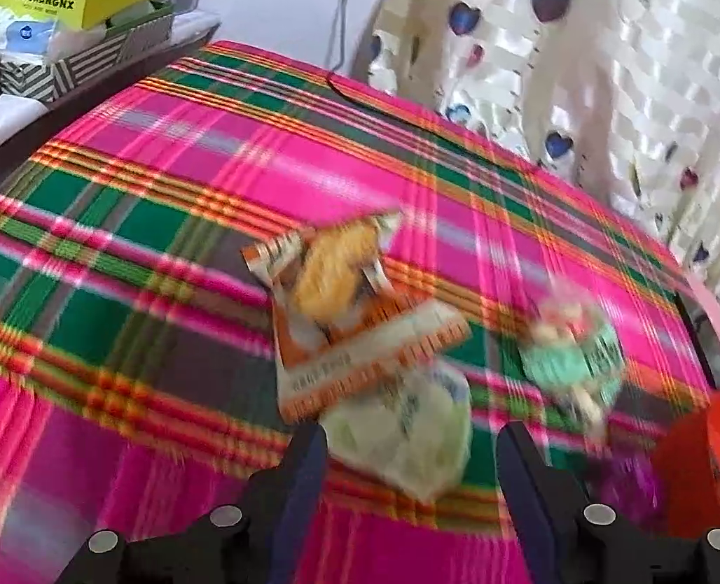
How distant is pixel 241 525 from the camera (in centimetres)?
7.4

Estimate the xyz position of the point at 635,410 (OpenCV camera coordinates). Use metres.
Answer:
(0.211, 0.089, 0.273)

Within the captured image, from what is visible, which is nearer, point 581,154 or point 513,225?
point 513,225

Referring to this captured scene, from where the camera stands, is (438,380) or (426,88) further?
(426,88)

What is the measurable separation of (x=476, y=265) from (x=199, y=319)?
8.07 inches

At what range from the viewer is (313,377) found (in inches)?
7.12

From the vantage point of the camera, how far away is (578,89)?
50.8 cm

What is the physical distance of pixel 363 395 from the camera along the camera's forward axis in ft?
0.598

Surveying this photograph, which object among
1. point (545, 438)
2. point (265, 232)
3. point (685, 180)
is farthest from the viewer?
point (685, 180)

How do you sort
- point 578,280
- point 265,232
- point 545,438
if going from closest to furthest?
point 545,438 < point 265,232 < point 578,280

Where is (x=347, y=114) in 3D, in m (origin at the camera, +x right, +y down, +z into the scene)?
(-0.016, -0.183, 0.417)

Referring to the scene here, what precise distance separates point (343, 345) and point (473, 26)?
47.9cm

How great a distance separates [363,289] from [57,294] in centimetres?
15.3

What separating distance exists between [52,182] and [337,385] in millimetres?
224

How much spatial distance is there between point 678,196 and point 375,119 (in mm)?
616

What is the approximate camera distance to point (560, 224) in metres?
0.440

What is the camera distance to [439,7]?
464 millimetres

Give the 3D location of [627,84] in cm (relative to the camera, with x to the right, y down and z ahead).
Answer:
(36.0, -30.0, 46.5)

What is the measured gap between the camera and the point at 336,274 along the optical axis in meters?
0.181

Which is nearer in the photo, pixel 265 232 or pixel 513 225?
pixel 265 232

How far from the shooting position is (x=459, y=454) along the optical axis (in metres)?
0.180

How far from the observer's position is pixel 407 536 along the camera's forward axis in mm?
162

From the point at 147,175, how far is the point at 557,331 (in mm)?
274
